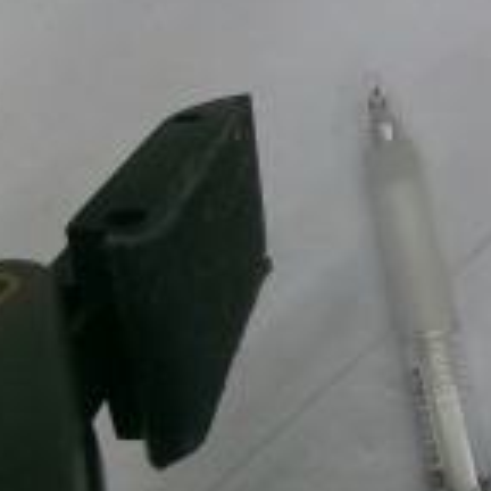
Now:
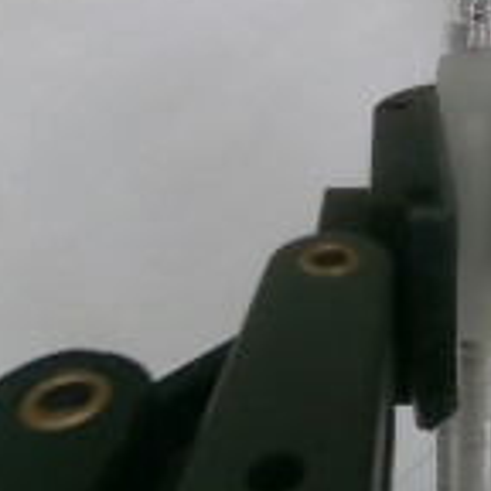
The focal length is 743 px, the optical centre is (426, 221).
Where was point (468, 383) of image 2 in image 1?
moved
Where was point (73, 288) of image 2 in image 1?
out of view
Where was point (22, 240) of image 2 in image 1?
out of view
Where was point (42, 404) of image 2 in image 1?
on the gripper
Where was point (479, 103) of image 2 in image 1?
moved
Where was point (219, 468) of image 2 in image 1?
on the gripper
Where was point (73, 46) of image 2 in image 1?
out of view
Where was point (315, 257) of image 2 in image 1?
on the gripper
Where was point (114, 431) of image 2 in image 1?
on the gripper
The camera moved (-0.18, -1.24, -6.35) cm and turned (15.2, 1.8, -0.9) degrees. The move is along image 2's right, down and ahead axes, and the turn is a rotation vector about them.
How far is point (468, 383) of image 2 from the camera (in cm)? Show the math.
Same point in image 1: it moved, so can't triangulate
Estimated depth ≈ 10.6 cm
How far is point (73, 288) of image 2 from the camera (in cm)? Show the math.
Same point in image 1: out of view, so can't triangulate
Estimated depth ≈ 22.5 cm
